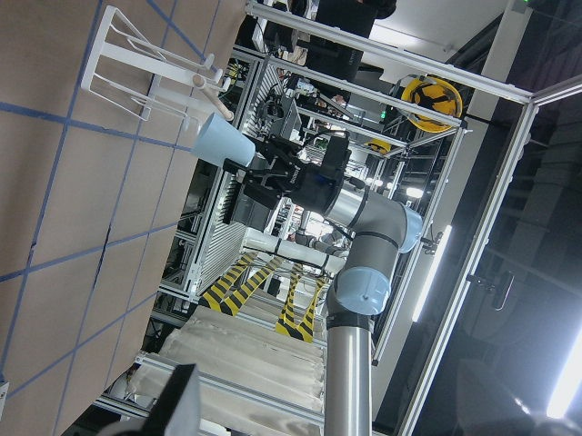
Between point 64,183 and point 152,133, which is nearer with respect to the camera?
point 64,183

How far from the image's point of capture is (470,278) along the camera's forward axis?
1.34 metres

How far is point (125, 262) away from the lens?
0.99 meters

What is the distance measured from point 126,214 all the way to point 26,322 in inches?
11.92

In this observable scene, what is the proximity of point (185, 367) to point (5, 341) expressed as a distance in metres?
0.69

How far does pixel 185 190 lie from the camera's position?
48.72 inches

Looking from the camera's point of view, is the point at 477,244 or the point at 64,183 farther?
the point at 477,244

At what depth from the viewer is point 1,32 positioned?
463mm

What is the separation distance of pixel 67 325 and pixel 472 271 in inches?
43.92

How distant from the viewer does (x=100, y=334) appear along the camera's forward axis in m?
0.98

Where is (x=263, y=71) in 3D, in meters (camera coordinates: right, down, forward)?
(-0.154, -0.655, 1.877)

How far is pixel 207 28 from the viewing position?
1.05 m

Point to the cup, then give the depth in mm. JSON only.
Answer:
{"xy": [222, 143], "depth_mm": 636}

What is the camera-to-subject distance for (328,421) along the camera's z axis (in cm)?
63.6

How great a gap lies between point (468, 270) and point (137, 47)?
1095 millimetres

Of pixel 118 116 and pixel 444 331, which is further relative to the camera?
pixel 444 331

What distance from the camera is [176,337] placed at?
1943 mm

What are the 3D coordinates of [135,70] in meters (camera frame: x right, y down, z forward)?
(-0.297, -0.273, 0.778)
